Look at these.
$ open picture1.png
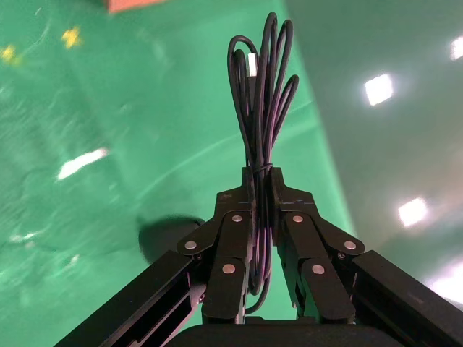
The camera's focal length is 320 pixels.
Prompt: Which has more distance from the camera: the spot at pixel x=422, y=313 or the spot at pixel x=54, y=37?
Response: the spot at pixel x=54, y=37

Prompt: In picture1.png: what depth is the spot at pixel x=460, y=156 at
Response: 52.4 centimetres

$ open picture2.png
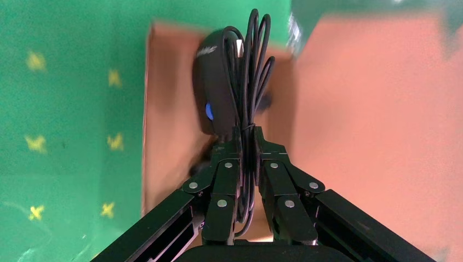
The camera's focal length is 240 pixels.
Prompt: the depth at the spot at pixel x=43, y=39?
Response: 22.6 centimetres

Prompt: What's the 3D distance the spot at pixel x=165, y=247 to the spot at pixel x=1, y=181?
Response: 22.4 centimetres

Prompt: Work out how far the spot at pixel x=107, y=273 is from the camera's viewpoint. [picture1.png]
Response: 30.1 centimetres

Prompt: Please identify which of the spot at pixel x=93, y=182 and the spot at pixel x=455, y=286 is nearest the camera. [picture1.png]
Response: the spot at pixel x=93, y=182

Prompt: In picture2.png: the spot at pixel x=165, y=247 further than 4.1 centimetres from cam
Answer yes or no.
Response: yes

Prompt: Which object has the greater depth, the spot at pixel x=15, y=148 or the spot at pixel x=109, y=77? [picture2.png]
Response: the spot at pixel x=109, y=77

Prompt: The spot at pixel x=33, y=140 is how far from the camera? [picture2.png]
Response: 22.2 centimetres

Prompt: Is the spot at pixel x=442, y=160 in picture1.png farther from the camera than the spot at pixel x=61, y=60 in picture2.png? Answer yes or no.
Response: yes

